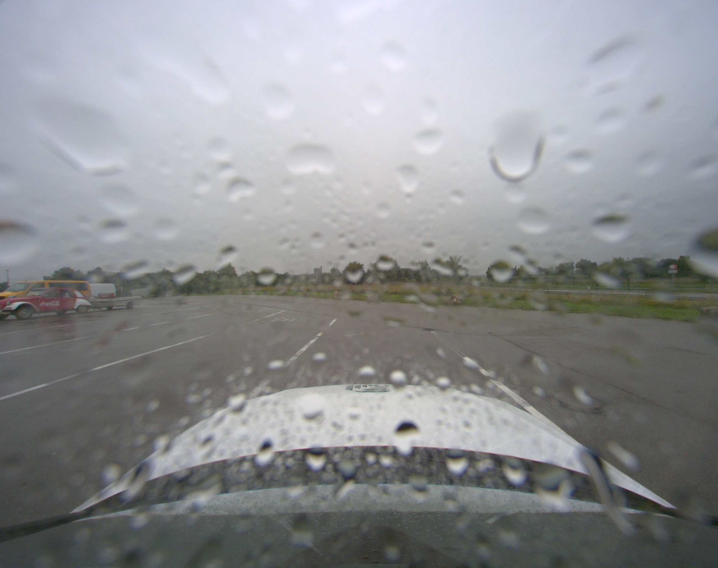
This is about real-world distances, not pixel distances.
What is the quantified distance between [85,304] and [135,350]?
13.9m

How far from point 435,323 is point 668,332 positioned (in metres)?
5.97

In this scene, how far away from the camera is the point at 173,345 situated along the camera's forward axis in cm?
694

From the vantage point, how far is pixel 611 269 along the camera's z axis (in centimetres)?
7610

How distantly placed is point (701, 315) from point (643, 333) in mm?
3004

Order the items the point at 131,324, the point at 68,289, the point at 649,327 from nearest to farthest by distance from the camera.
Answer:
the point at 649,327 → the point at 131,324 → the point at 68,289

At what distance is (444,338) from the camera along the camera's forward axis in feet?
24.3

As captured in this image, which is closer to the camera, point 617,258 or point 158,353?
point 158,353

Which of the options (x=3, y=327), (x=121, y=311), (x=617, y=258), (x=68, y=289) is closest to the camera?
(x=3, y=327)

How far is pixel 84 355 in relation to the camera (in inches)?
235

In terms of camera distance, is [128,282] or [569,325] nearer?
[569,325]

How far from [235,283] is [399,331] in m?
72.5

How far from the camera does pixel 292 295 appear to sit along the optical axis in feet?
95.3

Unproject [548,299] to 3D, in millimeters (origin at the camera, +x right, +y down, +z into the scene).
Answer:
(9849, 907, 14386)

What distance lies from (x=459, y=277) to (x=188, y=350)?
211 feet

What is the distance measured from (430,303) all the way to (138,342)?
13668mm

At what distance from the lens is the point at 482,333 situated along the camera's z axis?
25.4 ft

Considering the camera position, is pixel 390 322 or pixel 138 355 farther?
pixel 390 322

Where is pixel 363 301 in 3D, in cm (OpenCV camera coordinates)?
(-1, 141, 1983)

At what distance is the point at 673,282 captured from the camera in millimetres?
63316

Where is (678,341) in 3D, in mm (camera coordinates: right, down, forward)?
(7024, 1309, 5994)

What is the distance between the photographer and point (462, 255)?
65.4 m

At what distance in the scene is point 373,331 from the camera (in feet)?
28.0
